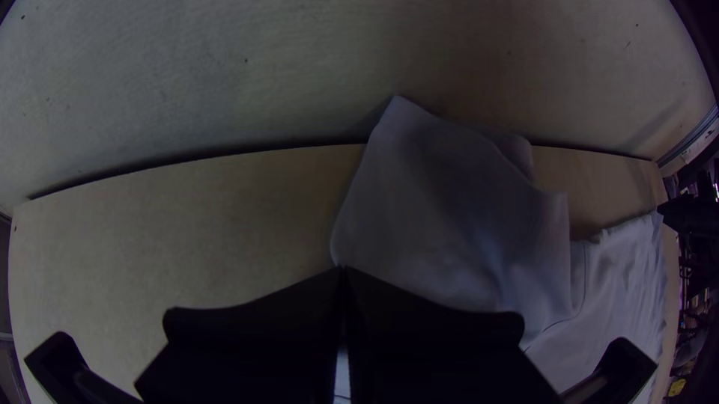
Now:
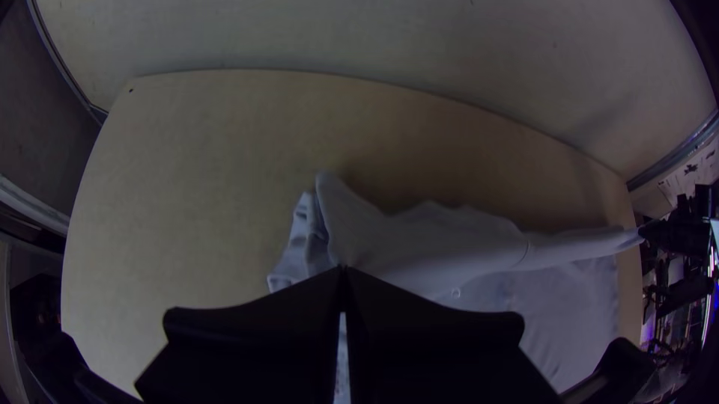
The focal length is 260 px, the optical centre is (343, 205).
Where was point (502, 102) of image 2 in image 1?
[552, 115]
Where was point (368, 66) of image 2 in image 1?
[284, 103]
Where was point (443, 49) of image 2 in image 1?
[450, 29]
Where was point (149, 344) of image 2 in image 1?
out of view
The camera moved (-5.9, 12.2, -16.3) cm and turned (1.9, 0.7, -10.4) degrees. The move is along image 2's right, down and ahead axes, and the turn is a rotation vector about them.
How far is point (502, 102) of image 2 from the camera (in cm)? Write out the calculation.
In image 1: (552, 115)
Lens distortion: too large to triangulate
Estimated depth ~ 33.0 cm
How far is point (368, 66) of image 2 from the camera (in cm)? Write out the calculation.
In image 1: (284, 103)
Lens distortion: too large to triangulate
Estimated depth ~ 30.5 cm
